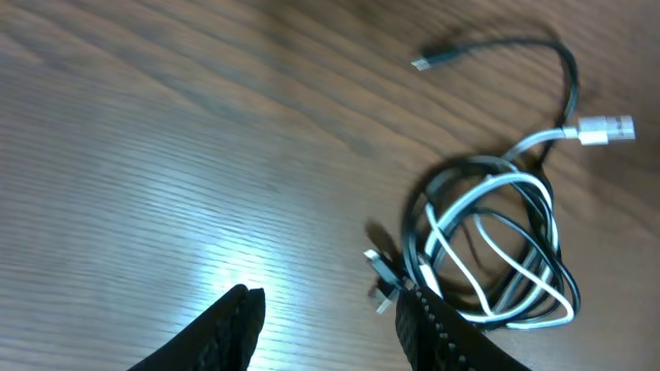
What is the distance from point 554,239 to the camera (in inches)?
9.37

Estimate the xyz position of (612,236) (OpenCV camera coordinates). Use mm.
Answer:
(227, 41, 269)

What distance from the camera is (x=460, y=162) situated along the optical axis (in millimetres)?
222

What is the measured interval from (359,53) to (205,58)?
83mm

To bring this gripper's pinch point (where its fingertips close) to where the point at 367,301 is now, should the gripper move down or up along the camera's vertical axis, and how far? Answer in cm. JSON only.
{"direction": "down", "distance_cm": 4.9}

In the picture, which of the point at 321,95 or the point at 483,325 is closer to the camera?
the point at 321,95

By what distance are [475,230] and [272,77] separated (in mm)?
174

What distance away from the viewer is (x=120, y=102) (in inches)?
6.79

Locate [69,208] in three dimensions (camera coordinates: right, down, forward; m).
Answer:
(-0.145, 0.012, 0.183)

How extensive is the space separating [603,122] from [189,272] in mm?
300

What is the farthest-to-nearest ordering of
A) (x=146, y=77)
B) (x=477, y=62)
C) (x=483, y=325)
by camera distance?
(x=483, y=325)
(x=477, y=62)
(x=146, y=77)

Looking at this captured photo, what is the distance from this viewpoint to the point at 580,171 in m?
0.244

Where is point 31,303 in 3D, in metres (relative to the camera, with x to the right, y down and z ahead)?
(-0.176, 0.069, 0.194)

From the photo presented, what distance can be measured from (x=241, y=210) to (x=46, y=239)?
0.352 feet

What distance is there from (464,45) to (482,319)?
0.197 metres

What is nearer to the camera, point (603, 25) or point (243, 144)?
point (243, 144)

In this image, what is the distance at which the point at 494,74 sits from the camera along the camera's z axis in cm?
20.9

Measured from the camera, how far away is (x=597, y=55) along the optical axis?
0.718 ft

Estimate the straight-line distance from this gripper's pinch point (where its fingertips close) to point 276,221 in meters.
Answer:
0.119

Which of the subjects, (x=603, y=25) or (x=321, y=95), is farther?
(x=603, y=25)

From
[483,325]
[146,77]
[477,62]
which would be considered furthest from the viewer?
[483,325]

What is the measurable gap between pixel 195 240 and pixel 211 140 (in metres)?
0.062

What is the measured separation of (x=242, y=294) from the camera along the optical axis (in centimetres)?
8.1

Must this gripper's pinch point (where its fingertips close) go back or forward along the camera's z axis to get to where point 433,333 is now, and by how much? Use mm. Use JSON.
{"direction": "back", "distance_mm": 27}

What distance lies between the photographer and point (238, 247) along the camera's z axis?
8.23 inches

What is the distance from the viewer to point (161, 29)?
167mm

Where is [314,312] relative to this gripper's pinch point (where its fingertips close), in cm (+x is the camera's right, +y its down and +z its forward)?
(-1.2, 5.5, 13.9)
